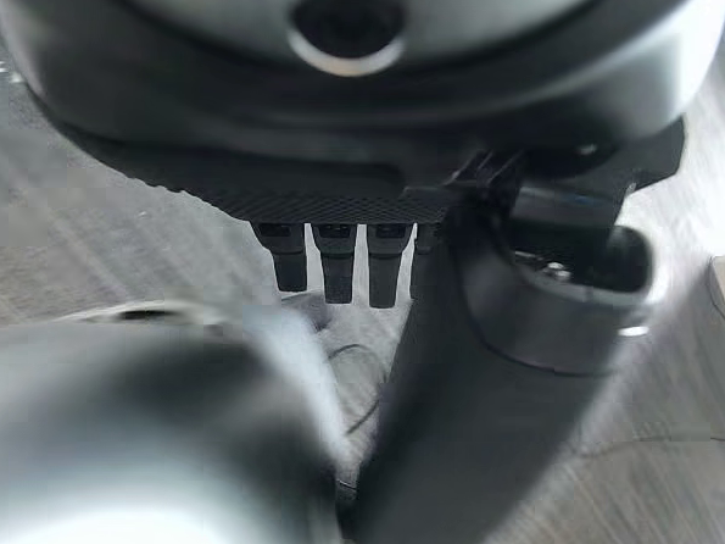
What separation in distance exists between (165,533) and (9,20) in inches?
4.92

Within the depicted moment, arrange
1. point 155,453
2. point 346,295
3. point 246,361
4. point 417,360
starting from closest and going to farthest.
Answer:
point 417,360
point 155,453
point 246,361
point 346,295

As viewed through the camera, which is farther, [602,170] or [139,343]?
[139,343]

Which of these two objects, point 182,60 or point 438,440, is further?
point 438,440

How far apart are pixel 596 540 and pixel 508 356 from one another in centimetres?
138.6

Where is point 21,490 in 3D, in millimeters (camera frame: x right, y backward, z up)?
(-90, -98, -58)

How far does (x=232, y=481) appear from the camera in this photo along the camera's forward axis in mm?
114

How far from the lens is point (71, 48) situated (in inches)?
2.88

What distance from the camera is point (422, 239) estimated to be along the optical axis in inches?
5.76

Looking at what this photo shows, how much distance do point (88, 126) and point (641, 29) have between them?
3.91 inches

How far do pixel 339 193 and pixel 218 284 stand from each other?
62.3cm

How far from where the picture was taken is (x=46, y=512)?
9.8 cm

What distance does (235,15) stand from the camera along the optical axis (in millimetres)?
68

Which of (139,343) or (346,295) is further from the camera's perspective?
(346,295)

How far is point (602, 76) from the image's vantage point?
62mm

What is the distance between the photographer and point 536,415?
2.83 inches

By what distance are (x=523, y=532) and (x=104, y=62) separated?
1124 millimetres

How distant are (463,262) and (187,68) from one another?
2.49 inches

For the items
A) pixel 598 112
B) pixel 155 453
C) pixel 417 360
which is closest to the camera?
pixel 598 112

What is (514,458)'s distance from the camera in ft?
0.258

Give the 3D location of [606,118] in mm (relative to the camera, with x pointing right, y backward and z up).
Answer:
(43, -65, 27)

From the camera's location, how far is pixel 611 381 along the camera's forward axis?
0.222 ft

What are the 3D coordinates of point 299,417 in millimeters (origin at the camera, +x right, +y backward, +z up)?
(-25, -144, -57)
